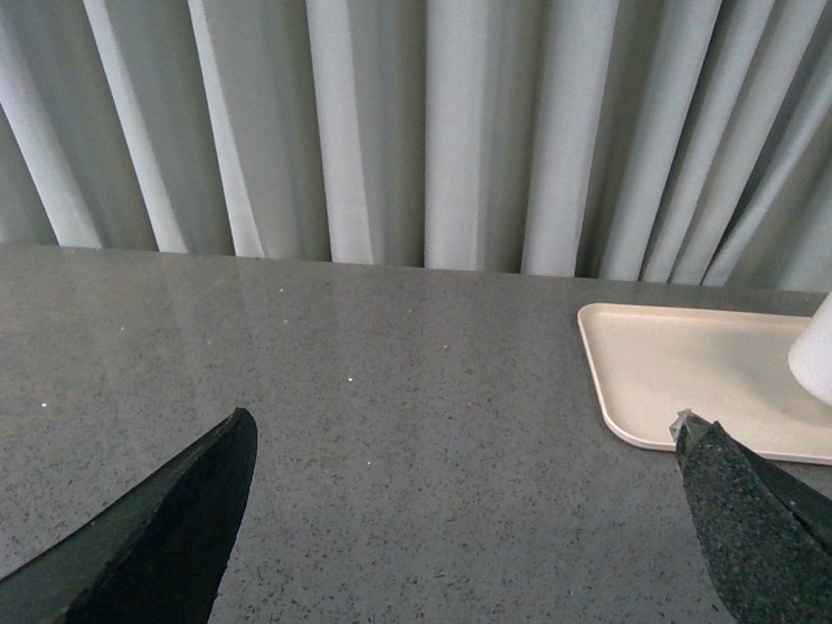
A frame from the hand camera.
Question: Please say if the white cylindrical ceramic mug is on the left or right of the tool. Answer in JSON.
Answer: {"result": "right"}

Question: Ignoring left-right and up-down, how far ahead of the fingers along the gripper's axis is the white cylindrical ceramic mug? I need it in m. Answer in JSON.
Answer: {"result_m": 0.250}

